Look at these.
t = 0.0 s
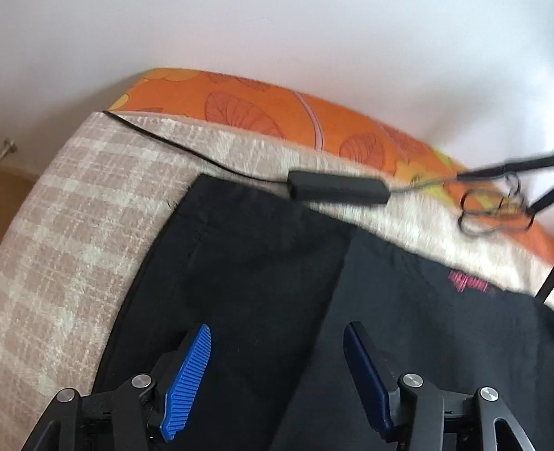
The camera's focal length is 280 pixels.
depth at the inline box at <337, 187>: 0.176 m
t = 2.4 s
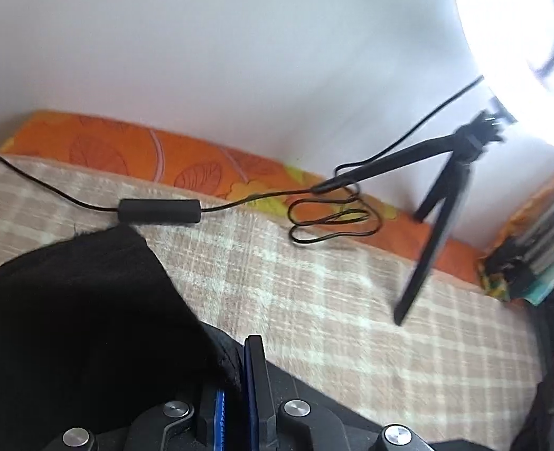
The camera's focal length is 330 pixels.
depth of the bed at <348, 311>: 0.278 m
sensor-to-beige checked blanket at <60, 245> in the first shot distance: 0.137 m
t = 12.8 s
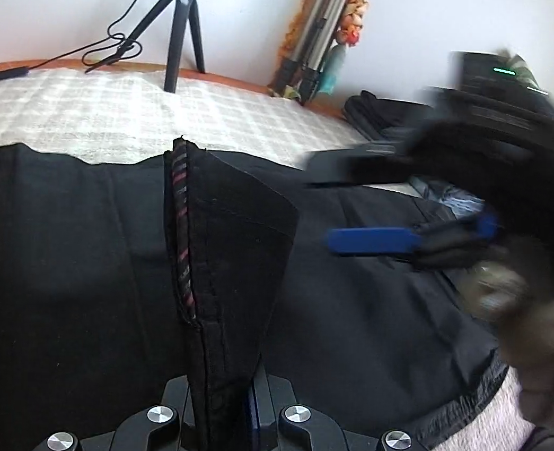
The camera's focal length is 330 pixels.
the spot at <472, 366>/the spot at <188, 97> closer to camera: the spot at <472, 366>
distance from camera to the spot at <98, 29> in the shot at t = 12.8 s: 0.391 m
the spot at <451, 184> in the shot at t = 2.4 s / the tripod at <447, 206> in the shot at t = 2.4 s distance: 0.019 m
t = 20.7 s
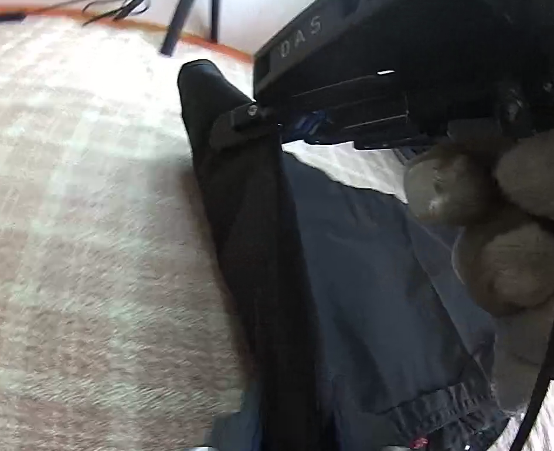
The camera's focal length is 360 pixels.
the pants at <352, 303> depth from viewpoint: 0.237 m
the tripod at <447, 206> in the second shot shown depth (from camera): 0.256 m
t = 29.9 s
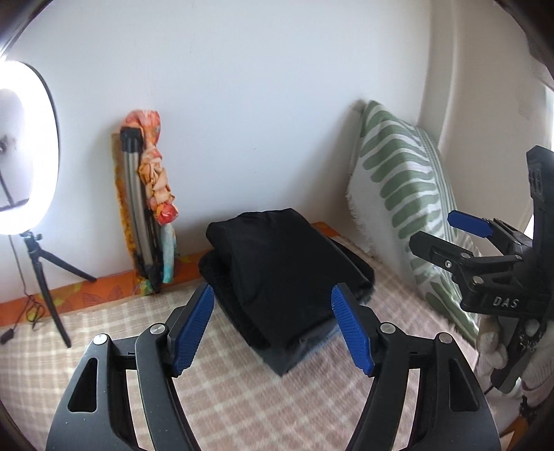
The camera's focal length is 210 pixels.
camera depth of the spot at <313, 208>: 0.621 m
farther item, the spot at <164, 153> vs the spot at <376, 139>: the spot at <376, 139>
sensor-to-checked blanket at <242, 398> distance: 0.227 m
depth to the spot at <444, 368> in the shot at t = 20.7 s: 0.238 m
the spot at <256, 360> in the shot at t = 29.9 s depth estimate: 0.285 m
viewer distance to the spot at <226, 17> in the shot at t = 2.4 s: 0.258 m
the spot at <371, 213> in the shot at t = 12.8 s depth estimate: 0.318 m
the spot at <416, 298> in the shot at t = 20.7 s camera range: 0.278 m
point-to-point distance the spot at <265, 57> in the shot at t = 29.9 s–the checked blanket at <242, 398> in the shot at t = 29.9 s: 0.546 m
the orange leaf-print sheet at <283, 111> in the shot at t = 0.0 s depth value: 0.240 m
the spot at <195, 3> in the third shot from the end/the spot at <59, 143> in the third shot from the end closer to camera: the spot at <59, 143> in the third shot from the end
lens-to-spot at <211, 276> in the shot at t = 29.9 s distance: 0.339 m
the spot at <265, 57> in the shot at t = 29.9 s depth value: 0.296 m
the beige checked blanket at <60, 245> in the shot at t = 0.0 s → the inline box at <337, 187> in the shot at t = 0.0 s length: 0.184 m
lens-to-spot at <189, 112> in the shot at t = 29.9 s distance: 0.290 m
